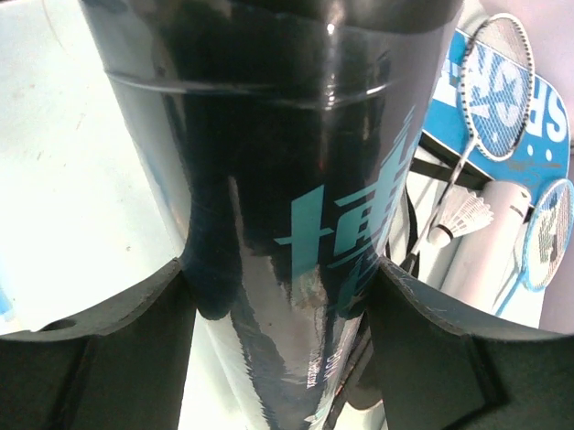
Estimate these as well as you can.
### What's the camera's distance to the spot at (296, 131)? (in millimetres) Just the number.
64

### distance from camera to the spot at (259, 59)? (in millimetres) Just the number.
56

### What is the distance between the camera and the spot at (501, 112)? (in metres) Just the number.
0.556

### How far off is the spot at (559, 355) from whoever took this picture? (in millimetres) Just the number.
46

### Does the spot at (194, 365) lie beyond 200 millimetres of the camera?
Yes

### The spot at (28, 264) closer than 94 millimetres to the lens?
No

